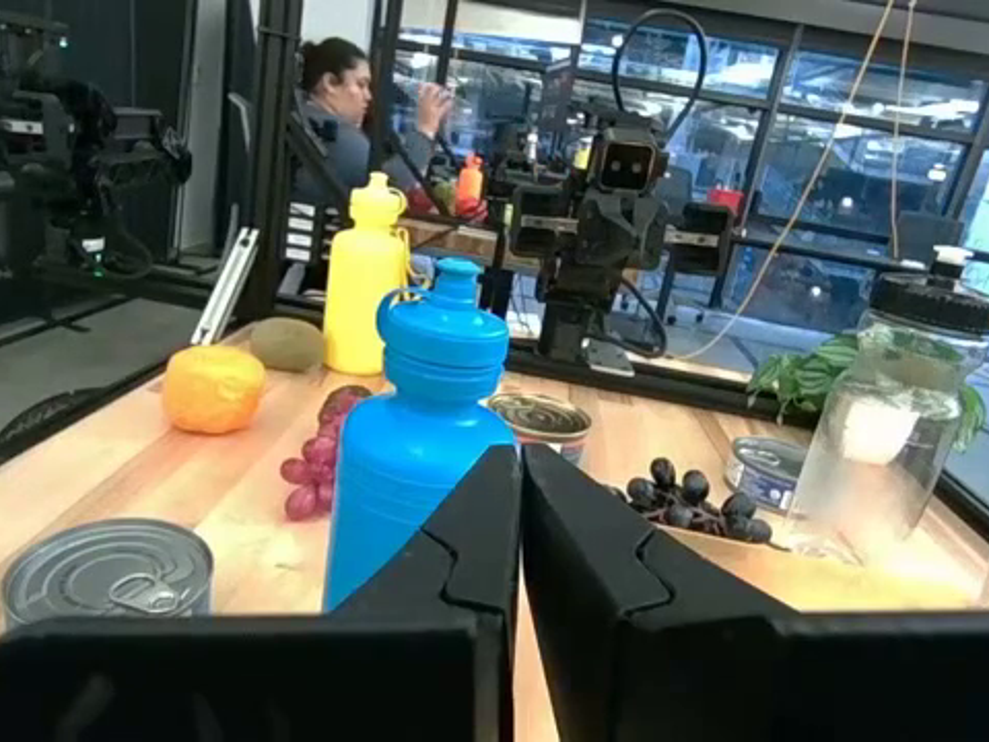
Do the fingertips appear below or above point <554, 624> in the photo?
Above.
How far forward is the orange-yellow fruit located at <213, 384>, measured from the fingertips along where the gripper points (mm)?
358 millimeters.
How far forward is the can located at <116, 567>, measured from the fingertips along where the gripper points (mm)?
160 millimeters.
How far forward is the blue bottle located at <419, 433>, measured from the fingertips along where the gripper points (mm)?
111 millimeters.
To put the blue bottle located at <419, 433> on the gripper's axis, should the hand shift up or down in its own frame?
Down.
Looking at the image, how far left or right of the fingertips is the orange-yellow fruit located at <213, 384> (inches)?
Left: 7.8 inches.
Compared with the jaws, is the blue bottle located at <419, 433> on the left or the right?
Left.
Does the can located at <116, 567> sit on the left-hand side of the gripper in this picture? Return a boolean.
True
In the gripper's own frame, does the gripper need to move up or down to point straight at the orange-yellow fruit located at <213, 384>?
Down.
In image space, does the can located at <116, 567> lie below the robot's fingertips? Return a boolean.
True.
